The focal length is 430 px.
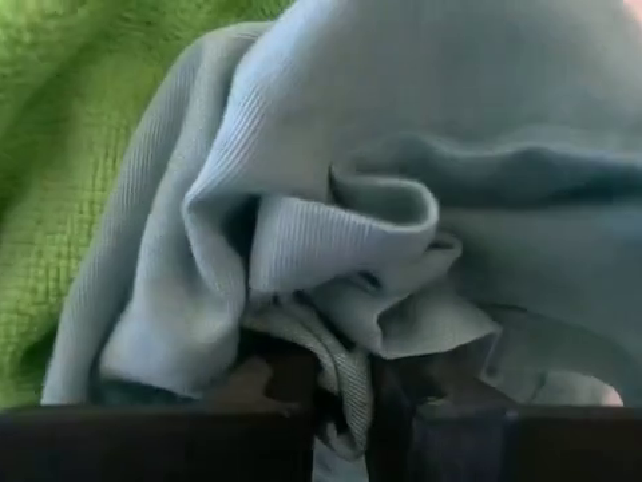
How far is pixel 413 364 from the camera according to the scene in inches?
2.81

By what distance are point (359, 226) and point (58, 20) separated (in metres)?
0.08

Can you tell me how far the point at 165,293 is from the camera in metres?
0.08

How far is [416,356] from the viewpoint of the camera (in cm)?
7.5

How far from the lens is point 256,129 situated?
0.241ft

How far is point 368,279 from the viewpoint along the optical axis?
0.276 ft

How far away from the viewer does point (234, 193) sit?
0.07 meters

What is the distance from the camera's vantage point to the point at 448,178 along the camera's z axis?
94mm

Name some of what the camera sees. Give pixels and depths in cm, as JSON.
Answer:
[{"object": "mint towel", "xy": [425, 174], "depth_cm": 9.4}]

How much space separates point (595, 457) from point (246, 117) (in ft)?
0.21

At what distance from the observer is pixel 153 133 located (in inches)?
3.39

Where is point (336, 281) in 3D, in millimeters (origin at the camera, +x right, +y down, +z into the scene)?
(3, 8, 84)

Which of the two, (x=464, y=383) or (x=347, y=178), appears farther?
(x=347, y=178)

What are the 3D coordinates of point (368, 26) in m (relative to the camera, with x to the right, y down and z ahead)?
(0.008, -0.038, 0.078)

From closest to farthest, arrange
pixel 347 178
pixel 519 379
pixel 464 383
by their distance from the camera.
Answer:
pixel 464 383 < pixel 347 178 < pixel 519 379

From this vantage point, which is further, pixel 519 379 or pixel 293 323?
pixel 519 379

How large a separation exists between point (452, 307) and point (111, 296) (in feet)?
0.23

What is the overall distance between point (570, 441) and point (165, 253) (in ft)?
0.22
